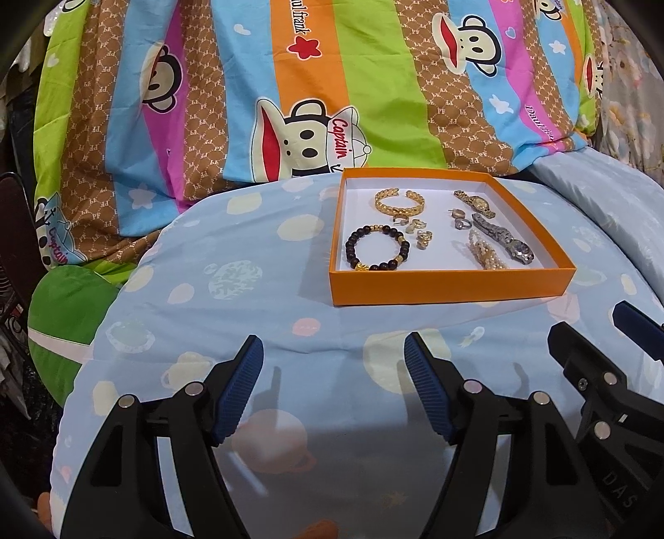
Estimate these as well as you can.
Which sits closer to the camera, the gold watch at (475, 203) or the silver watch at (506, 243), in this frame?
The closer one is the silver watch.

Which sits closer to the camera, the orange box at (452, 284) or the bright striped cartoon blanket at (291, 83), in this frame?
The closer one is the orange box.

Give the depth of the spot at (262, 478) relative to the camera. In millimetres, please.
It's roughly 97 millimetres from the lens.

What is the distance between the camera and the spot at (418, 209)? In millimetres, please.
I'd estimate 268 millimetres.

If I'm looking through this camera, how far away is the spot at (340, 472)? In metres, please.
Close to 0.099 metres.

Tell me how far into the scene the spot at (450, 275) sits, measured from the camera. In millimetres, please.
The depth is 159 millimetres.

